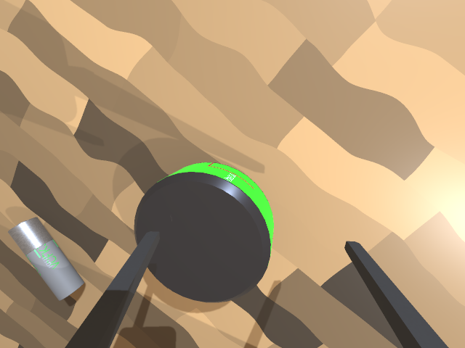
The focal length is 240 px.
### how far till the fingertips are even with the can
2.5 cm

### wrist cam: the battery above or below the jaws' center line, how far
6.9 cm down

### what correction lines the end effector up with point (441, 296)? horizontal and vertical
12.0 cm right, then 5.9 cm down

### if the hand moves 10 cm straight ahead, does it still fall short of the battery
no

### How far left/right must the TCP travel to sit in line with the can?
2.3 cm left

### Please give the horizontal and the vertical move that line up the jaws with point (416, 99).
8.7 cm right, then 5.6 cm up

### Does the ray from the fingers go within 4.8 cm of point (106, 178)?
no

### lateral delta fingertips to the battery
16.0 cm left

